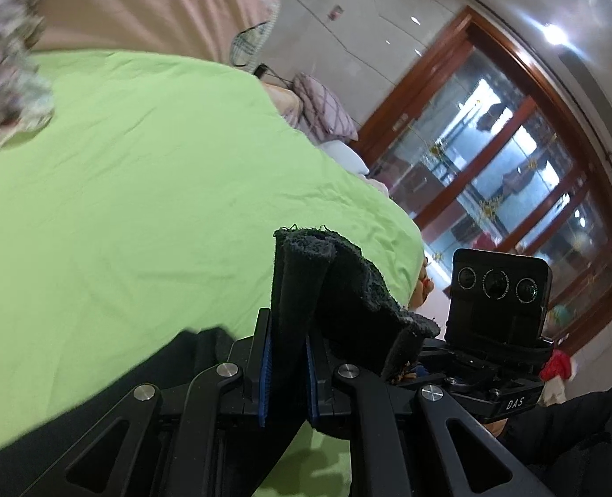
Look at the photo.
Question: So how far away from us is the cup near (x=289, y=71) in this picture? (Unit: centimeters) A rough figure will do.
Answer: Can't see any cup

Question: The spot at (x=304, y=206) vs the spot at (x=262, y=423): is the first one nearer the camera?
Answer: No

